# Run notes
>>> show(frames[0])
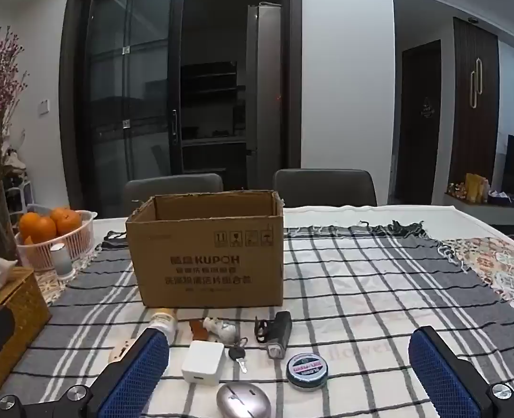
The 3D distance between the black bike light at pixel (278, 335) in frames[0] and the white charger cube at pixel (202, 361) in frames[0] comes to 4.0 in.
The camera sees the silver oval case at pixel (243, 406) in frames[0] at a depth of 9.3 in.
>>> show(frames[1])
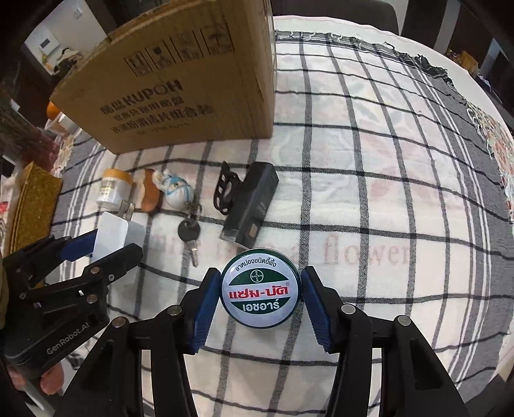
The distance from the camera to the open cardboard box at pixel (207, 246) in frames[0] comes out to 15.7 in.
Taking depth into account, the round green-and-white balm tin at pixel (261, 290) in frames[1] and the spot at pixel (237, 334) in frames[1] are 2.8 in apart.
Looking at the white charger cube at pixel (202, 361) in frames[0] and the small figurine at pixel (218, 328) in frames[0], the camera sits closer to the white charger cube.
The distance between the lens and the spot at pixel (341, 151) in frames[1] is 7.0 in.
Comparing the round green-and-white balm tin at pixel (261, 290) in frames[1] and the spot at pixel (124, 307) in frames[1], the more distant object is the spot at pixel (124, 307) in frames[1].
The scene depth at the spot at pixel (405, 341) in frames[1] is 1.9 in.
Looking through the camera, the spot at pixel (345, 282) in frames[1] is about 5.7 in away.
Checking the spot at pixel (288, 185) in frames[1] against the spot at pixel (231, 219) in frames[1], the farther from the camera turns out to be the spot at pixel (288, 185) in frames[1].
